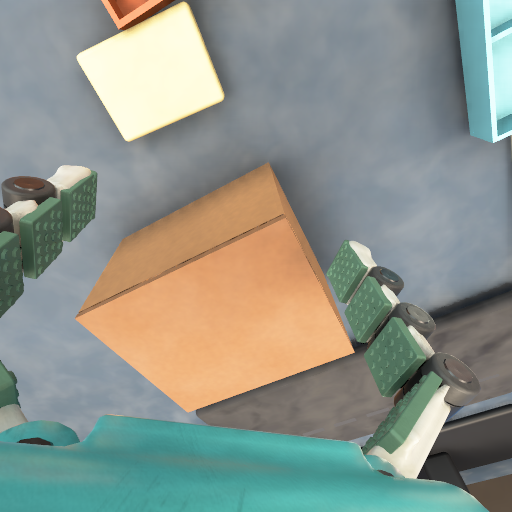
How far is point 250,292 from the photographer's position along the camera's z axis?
0.600 ft

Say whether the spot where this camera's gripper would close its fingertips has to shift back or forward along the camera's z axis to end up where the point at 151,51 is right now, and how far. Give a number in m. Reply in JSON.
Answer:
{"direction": "forward", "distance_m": 0.035}

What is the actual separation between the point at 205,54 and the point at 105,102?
70mm

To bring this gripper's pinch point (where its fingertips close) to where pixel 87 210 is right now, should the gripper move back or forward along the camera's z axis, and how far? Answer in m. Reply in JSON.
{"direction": "back", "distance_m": 0.019}

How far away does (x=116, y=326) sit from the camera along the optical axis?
192mm

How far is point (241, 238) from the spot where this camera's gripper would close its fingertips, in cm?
1.7

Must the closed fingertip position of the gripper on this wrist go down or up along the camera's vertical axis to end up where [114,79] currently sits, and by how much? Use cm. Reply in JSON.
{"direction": "up", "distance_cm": 9.5}

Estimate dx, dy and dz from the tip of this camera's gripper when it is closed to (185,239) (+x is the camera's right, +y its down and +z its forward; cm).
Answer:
(-3.1, 0.3, 5.0)

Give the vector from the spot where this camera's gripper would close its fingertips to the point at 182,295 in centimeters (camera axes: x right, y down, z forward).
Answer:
(-2.9, 3.6, 3.3)

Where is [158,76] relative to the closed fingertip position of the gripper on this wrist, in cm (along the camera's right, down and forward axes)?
(-4.5, -9.7, 4.2)

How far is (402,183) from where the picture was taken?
0.252 metres

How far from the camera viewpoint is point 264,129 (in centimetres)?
22.4

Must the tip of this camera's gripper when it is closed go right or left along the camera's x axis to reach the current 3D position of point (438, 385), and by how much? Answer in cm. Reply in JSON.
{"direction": "right", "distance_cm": 6.6}

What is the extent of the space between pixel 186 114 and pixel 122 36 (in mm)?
52

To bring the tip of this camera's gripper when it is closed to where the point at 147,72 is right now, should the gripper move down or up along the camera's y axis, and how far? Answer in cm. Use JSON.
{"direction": "up", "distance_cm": 9.8}

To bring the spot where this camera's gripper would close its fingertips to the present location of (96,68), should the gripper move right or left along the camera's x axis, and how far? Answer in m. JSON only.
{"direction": "left", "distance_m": 0.081}

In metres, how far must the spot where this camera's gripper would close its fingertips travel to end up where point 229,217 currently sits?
0.044

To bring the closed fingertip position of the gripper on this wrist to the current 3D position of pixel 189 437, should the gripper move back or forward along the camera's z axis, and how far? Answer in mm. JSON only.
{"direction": "back", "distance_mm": 102}

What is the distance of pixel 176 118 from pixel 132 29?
51 mm

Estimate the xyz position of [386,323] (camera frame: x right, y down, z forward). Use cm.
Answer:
(5.0, 2.6, 11.9)
